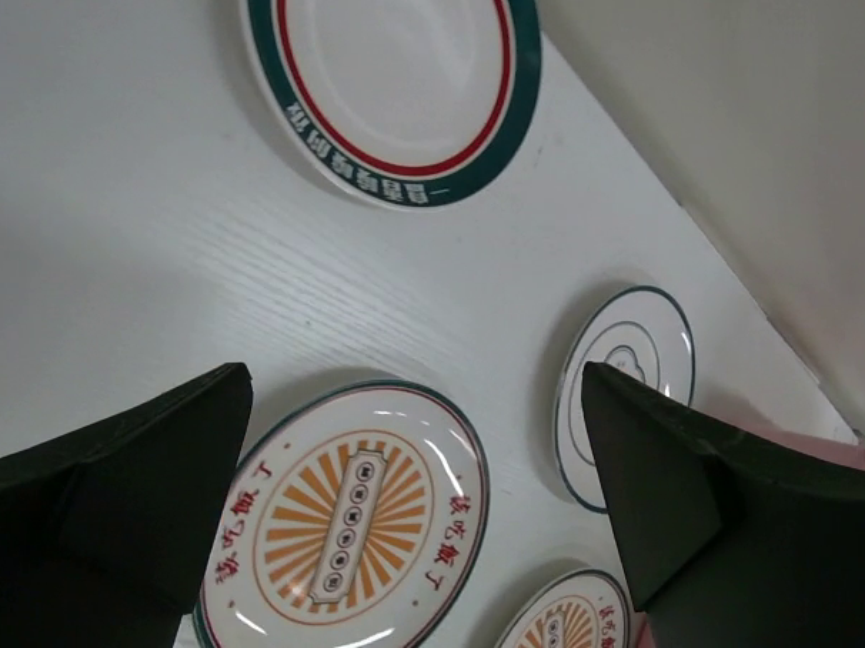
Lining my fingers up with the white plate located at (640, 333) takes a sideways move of 17.2 centimeters right.
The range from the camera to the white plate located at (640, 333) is 44.8 centimeters.
